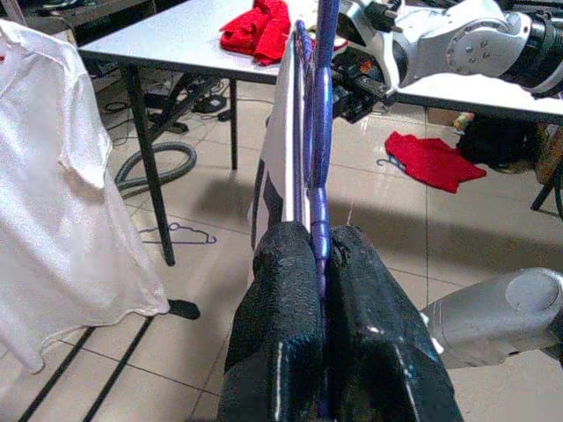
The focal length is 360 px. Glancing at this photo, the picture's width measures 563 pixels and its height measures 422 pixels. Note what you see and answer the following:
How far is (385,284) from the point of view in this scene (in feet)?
0.22

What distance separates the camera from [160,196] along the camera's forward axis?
1.00 metres

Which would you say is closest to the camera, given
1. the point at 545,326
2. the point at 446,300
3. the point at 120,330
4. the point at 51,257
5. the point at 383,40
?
the point at 383,40

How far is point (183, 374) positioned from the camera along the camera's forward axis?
941 millimetres

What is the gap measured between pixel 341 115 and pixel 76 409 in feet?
3.24

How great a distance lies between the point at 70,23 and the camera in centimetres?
124.7

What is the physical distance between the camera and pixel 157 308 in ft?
3.46

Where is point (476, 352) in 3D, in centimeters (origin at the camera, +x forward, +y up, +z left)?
(45.1, -17.7, -24.5)

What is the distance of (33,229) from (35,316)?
0.28 meters

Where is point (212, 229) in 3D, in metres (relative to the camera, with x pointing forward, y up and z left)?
(1.321, -0.059, 0.266)

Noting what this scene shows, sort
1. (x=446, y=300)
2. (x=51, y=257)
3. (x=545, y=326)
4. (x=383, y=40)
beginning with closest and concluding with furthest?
1. (x=383, y=40)
2. (x=545, y=326)
3. (x=446, y=300)
4. (x=51, y=257)

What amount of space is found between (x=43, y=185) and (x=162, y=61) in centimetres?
32.6

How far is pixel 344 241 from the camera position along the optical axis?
0.265 ft

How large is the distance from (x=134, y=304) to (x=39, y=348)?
0.794 feet

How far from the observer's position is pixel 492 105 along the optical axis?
566 millimetres

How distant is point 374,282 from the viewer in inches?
2.66

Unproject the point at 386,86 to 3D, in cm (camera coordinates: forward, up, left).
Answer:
(29.9, 10.7, -8.7)

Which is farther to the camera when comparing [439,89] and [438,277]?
[438,277]

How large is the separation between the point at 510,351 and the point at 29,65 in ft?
2.57

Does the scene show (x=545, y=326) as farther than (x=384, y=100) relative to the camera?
Yes

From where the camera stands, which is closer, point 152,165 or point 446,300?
point 446,300

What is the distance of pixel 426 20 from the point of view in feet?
1.04

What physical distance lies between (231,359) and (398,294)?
0.03 meters
